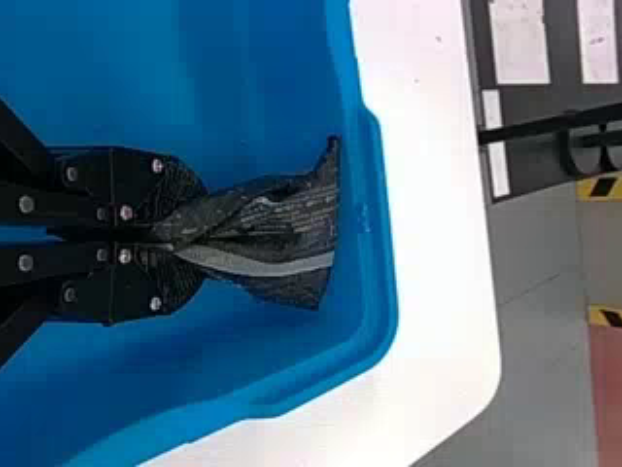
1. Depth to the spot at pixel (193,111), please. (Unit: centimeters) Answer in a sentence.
The spot at pixel (193,111) sits 22.5cm from the camera.
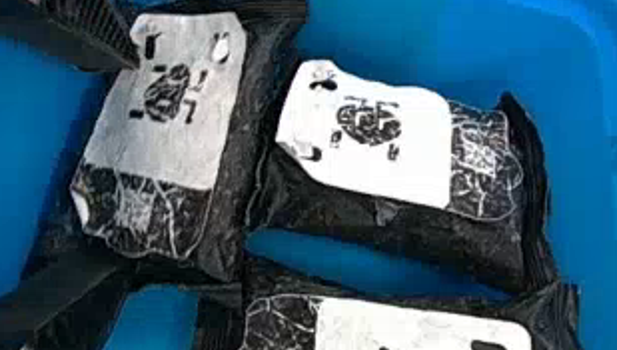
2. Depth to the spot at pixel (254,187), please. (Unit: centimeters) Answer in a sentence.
The spot at pixel (254,187) sits 15.4cm from the camera.
